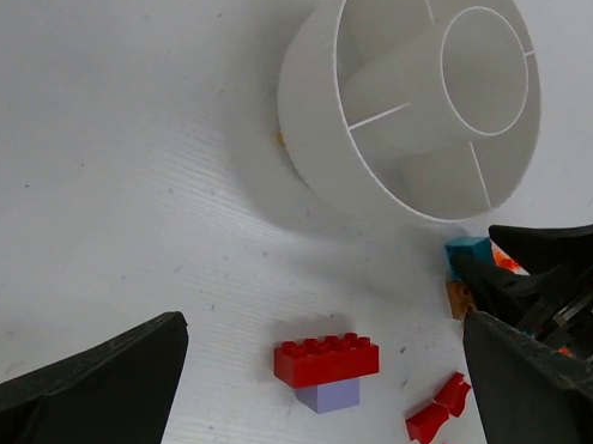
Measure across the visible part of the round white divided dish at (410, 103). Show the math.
Physical size ~ 16.1 cm
Opposite edges: (278, 99), (539, 99)
Size in the image = 539 - 278 = 261 px
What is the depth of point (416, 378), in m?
0.375
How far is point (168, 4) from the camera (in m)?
0.264
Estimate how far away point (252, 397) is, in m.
0.306
